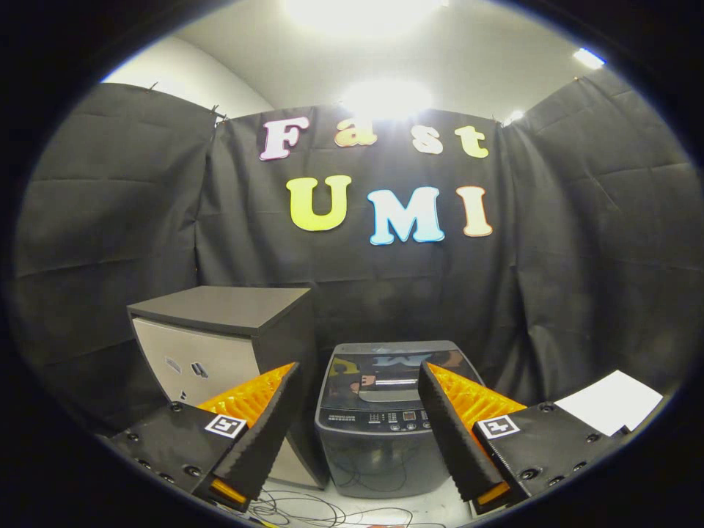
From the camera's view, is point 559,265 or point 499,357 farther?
point 499,357

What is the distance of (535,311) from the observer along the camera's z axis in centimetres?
79.5

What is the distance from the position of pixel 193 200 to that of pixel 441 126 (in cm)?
140.7

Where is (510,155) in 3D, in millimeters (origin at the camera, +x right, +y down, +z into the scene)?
(905, -742, 998)

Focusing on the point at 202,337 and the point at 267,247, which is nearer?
the point at 202,337

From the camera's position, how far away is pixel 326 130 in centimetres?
107.7

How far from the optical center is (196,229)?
0.98 m

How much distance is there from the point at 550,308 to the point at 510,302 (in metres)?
0.26

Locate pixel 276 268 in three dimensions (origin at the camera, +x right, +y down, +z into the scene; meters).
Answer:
(-0.354, 0.025, 1.074)

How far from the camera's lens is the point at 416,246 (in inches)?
41.26

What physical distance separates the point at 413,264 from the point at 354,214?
37.9 cm

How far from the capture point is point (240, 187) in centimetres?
101.9

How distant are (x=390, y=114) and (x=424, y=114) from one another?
201 mm

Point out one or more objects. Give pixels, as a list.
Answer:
- cabinet (221, 345)
- washing machine (390, 425)
- white sheet (614, 402)

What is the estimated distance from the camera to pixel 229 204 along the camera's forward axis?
1.00m

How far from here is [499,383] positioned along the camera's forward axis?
0.95 metres

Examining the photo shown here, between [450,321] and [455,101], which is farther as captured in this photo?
[455,101]

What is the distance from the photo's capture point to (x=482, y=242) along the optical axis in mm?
1021
